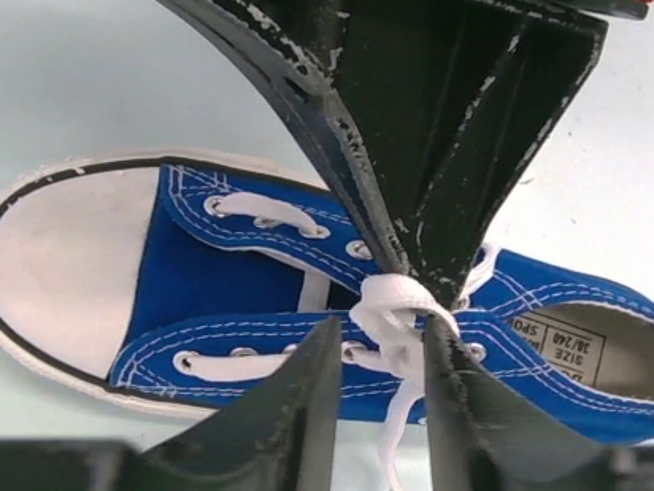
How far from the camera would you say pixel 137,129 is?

24.3 centimeters

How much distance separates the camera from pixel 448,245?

14.9 centimeters

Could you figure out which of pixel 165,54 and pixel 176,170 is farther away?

Pixel 165,54

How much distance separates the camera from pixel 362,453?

23.5 centimeters

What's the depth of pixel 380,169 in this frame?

12.8 centimeters

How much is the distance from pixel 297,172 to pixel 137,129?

6.5 centimeters

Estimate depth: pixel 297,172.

22.8 centimeters

